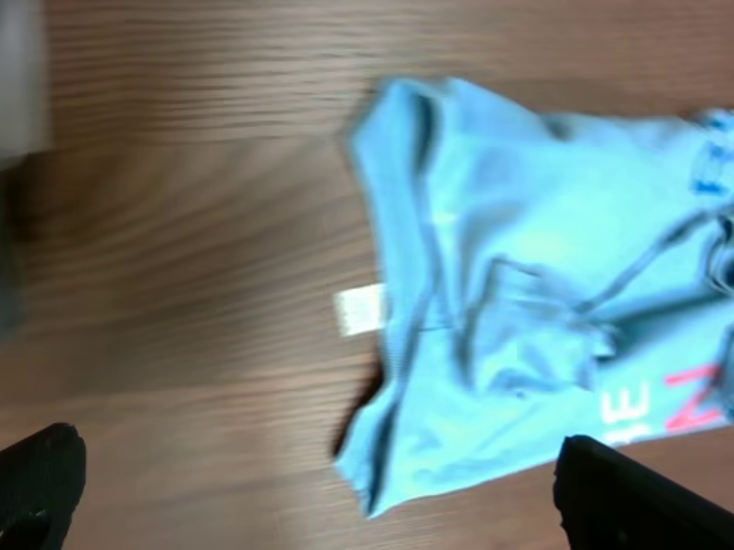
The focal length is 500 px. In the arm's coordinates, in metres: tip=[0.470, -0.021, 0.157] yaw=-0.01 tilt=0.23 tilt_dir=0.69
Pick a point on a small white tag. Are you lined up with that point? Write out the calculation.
Small white tag: pixel (360, 307)
Where the gripper would land: (264, 244)
Error right in the image ~ 0.050 m
Error up in the image ~ -0.037 m
Image right, in the arm's axes = (cos(yaw), sin(yaw)) = (cos(-0.01), sin(-0.01)) = (1.000, -0.010)
Image up, in the arm's axes = (-sin(yaw), cos(yaw)) = (0.010, 1.000)
Move = error right * image right + error up * image up = 0.050 * (1.000, -0.010) + (-0.037) * (0.010, 1.000) = (0.050, -0.037) m
Goal = tip + move = (0.470, -0.021) + (0.050, -0.037) = (0.520, -0.058) m
Distance to move = sqrt(0.050**2 + (-0.037)**2) = 0.062 m
Lined up (within 0.02 m)? 0.062 >= 0.02, so no
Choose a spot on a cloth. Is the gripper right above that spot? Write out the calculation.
Cloth: pixel (587, 237)
Where the gripper would land: (264, 244)
Error right in the image ~ 0.170 m
Error up in the image ~ 0.002 m
Image right, in the arm's axes = (cos(yaw), sin(yaw)) = (cos(-0.01), sin(-0.01)) = (1.000, -0.010)
Image up, in the arm's axes = (-sin(yaw), cos(yaw)) = (0.010, 1.000)
Move = error right * image right + error up * image up = 0.170 * (1.000, -0.010) + 0.002 * (0.010, 1.000) = (0.170, 0.000) m
Goal = tip + move = (0.470, -0.021) + (0.170, 0.000) = (0.640, -0.021) m
Distance to move = sqrt(0.170**2 + 0.000**2) = 0.170 m
Lined up (within 0.02 m)? 0.170 >= 0.02, so no
